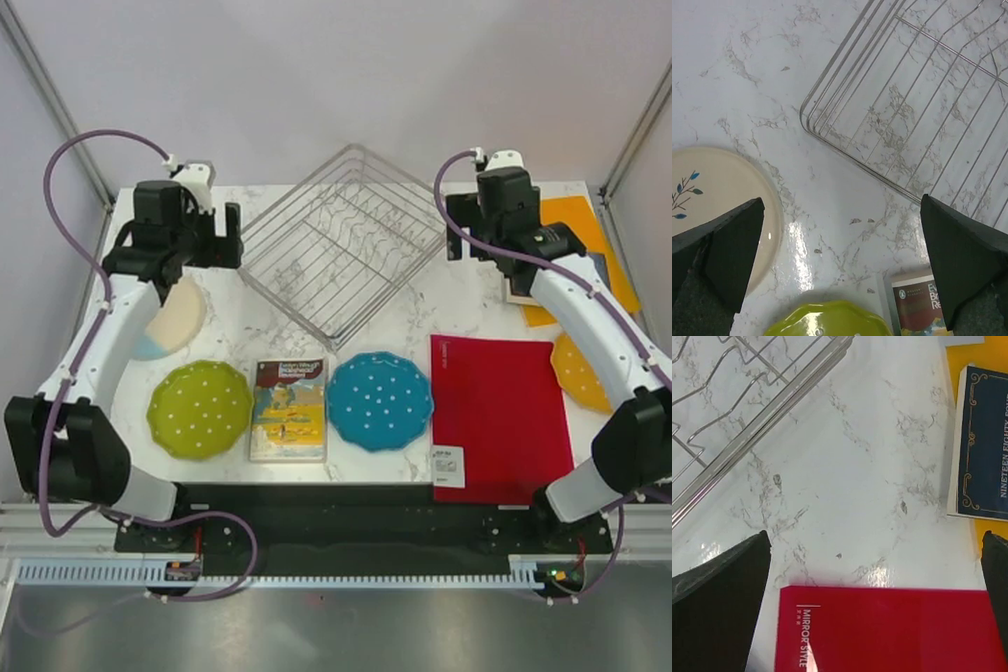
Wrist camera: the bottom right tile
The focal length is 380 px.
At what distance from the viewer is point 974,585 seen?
37.6 cm

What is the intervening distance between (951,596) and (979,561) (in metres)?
0.05

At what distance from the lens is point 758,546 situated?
0.14m

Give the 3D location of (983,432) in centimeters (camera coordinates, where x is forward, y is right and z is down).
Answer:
(34.5, 13.7, -6.8)

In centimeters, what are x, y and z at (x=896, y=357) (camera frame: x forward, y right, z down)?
(38.5, 5.9, -15.4)

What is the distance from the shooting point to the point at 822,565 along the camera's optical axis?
0.38 metres

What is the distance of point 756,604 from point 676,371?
32.5cm

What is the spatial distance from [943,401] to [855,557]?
185mm

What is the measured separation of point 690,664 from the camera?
9.3 centimetres

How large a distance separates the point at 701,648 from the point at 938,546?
0.31m

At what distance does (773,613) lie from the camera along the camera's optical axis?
1.229ft

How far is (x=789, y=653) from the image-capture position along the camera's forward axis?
1.179 ft

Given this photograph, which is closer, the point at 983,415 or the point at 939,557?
the point at 983,415

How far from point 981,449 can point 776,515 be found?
0.21 metres

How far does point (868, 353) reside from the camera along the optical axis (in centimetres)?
38.5

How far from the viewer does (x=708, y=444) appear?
0.38 metres

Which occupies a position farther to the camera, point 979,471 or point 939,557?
point 939,557

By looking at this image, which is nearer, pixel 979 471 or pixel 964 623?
pixel 979 471

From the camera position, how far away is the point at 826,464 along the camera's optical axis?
0.38 m

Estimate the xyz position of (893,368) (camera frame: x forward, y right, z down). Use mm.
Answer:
(385, 56, -142)

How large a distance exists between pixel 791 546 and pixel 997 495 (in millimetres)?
204
